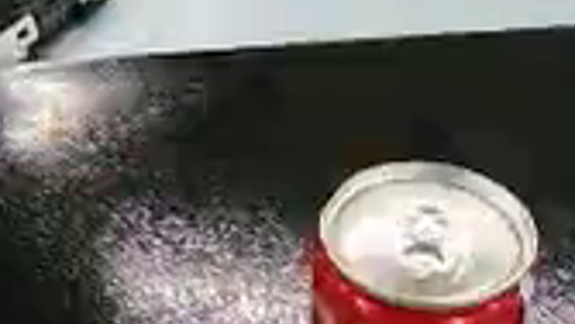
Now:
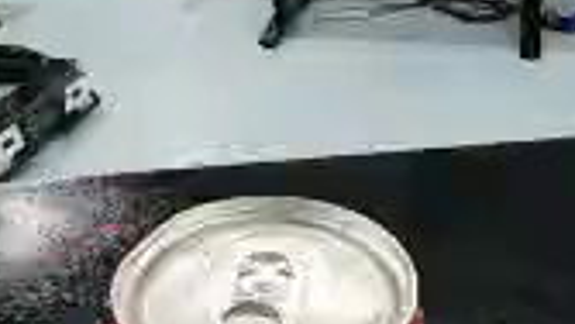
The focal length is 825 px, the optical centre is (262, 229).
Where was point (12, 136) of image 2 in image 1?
[26, 26]
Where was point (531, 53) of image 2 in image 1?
out of view
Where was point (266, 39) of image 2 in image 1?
out of view
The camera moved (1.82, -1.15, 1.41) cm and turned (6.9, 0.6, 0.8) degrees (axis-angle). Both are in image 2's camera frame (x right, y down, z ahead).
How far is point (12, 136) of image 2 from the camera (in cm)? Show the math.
In image 1: (26, 26)
Lens distortion: small
Without the rotation = (26, 26) rotated by (-6.9, -0.6, -0.8) degrees = (20, 132)
Disparity in x = 20 - 12 = 8 px, too small to triangulate
Depth ~ 214.7 cm
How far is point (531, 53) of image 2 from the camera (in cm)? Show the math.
In image 1: out of view, so can't triangulate
Depth ~ 267.3 cm
